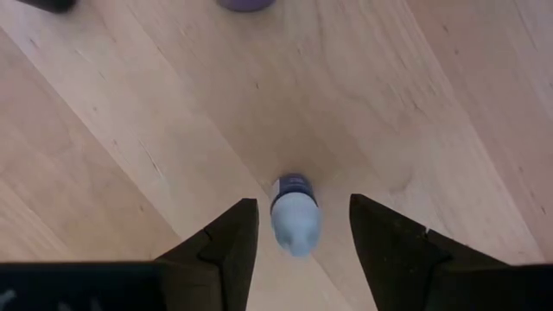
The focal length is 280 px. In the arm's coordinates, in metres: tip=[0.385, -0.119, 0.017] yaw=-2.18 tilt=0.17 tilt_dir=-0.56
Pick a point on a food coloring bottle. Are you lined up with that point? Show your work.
Food coloring bottle: at (294, 212)
Going straight down, the gripper lands at: (305, 204)
Error right in the image ≈ -0.005 m
Error up in the image ≈ 0.003 m
Image right, in the arm's axes = (cos(yaw), sin(yaw)) = (cos(-2.18), sin(-2.18)) = (-0.572, -0.820)
Image up, in the arm's axes = (-sin(yaw), cos(yaw)) = (0.820, -0.572)
Move = error right × image right + error up × image up = -0.005 × (-0.572, -0.820) + 0.003 × (0.820, -0.572) = (0.005, 0.002) m
New position = tip + move = (0.385, -0.119) + (0.005, 0.002) = (0.390, -0.117) m
Length of the move = √(0.005² + 0.002²) = 0.005 m
Lined up (within 0.02 m)? 0.005 < 0.02, so yes
